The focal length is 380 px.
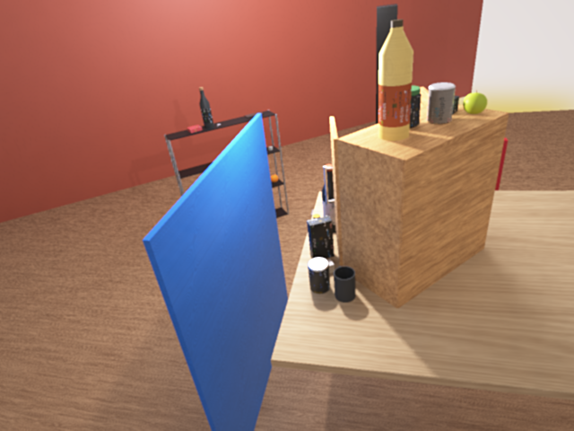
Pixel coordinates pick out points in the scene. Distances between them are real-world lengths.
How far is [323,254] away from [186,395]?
117.2 cm

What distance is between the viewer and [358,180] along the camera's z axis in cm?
117.1

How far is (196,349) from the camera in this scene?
4.048 feet

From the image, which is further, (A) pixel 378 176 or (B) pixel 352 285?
(B) pixel 352 285

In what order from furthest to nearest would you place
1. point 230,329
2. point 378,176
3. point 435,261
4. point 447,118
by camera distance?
1. point 230,329
2. point 435,261
3. point 447,118
4. point 378,176

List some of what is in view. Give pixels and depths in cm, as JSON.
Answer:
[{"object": "box", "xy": [320, 237], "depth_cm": 146.8}, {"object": "mug", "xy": [344, 286], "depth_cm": 126.7}, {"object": "bottle", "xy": [395, 84], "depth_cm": 103.6}, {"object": "can", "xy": [440, 103], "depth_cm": 115.5}]

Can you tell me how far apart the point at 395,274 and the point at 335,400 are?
40.99 inches

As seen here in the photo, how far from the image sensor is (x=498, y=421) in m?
1.746

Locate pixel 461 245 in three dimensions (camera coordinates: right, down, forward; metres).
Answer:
(0.613, 0.106, 1.351)

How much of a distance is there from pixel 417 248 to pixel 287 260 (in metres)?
1.826

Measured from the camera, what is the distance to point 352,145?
1.135 m

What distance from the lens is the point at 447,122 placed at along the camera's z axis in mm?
1184

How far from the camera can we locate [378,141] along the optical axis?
1.125m

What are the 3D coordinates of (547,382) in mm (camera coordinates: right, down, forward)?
(662, 425, 981)

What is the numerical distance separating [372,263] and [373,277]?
0.055 metres

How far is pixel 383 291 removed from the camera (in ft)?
4.198

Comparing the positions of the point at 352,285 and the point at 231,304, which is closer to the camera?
the point at 352,285

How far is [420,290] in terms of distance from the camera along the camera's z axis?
1.295 meters
